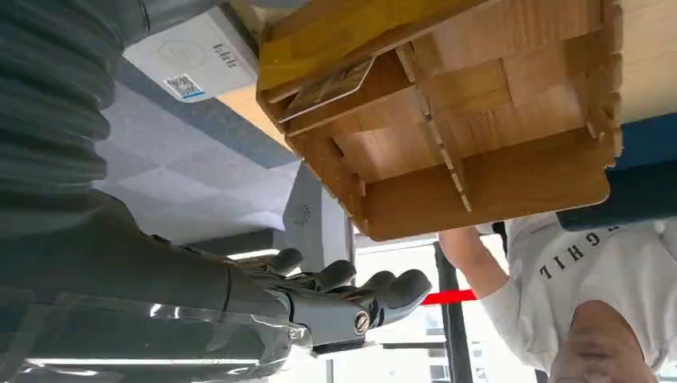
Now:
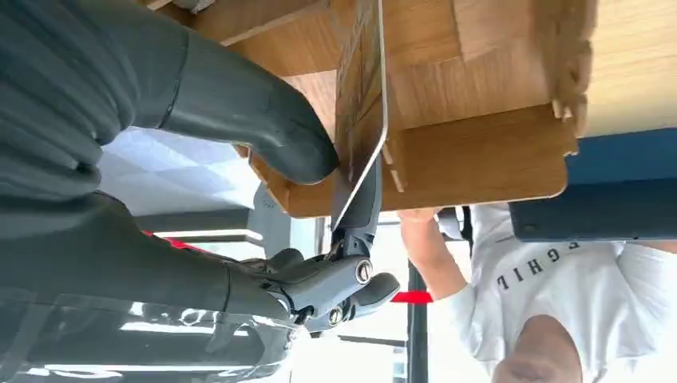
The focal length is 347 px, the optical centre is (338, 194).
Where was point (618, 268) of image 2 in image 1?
[663, 246]
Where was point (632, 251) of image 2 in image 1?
[675, 228]
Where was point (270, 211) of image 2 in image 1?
[300, 229]
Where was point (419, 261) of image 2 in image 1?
[459, 260]
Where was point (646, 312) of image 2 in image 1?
out of view
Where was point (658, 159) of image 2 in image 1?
out of view
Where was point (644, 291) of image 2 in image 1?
out of view
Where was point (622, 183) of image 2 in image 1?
[662, 165]
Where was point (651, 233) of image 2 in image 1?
out of view
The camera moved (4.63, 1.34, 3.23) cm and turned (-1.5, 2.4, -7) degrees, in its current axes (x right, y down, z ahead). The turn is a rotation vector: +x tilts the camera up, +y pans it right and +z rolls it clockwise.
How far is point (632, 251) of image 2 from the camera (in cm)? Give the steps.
Same point in image 1: (675, 228)
Lens distortion: small
With the camera's turn undone = (675, 228) rotated by (1.5, -2.4, 7) degrees = (641, 256)
Shift in x = 641 − 632 = 9 px, too small to triangulate
Estimated depth ≈ 68.3 cm
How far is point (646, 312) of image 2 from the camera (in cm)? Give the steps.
Same point in image 1: out of view, so can't triangulate
Estimated depth ≈ 65.4 cm
